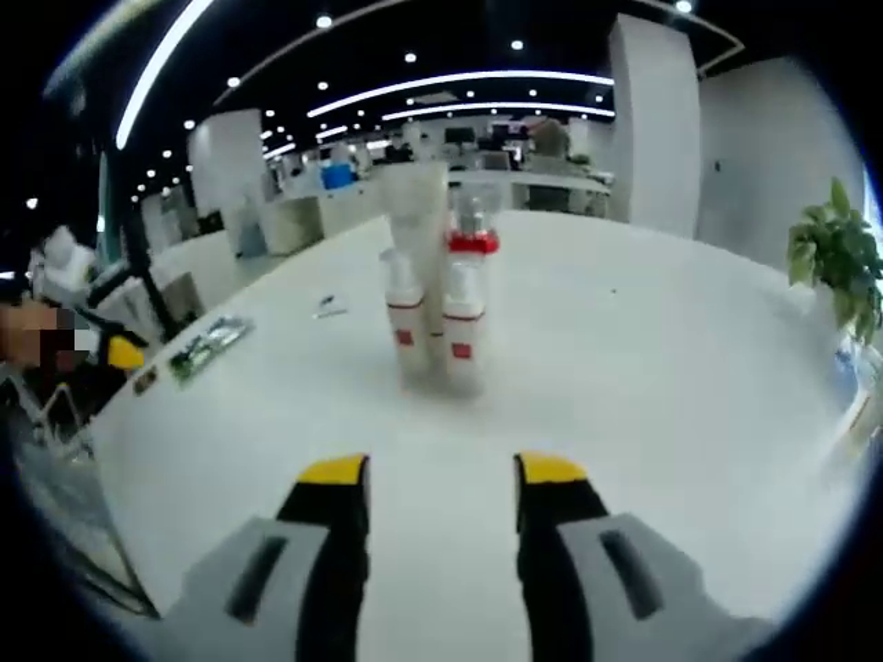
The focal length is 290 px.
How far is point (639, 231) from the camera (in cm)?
71.4
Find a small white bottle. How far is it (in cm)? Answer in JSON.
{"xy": [406, 297], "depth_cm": 21.8}
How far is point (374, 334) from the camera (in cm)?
33.8
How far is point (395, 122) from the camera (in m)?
4.584
